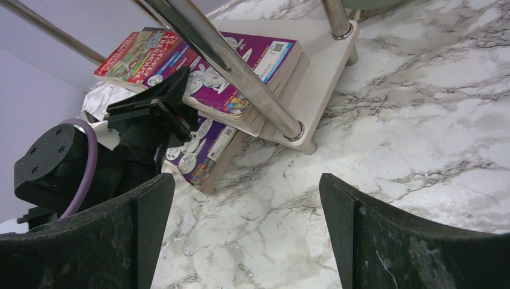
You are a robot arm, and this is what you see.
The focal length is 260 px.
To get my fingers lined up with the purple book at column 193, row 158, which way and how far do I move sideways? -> left: 11 centimeters
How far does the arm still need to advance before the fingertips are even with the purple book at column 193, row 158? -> about 21 centimeters
